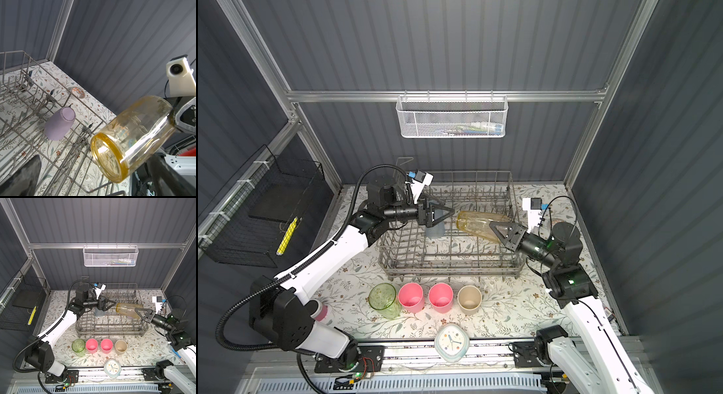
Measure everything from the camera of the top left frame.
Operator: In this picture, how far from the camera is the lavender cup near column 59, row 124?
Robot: 33 cm
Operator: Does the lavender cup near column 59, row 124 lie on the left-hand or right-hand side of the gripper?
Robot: left
